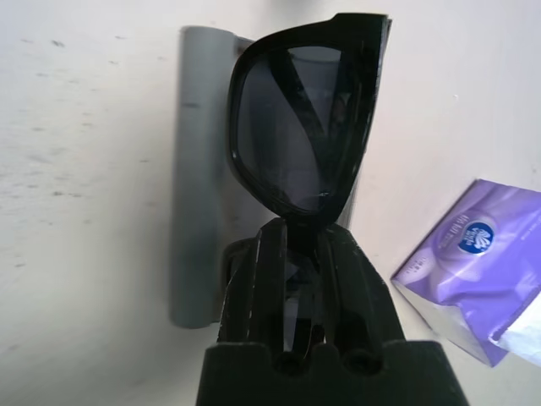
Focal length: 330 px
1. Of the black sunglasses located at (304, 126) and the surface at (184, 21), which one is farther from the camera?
surface at (184, 21)
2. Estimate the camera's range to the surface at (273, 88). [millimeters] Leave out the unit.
114
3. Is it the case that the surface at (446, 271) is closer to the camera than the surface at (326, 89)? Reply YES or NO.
NO
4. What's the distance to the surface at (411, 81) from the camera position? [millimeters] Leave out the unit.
229
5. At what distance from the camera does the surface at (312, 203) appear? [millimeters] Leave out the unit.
119
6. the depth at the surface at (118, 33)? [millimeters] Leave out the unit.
148
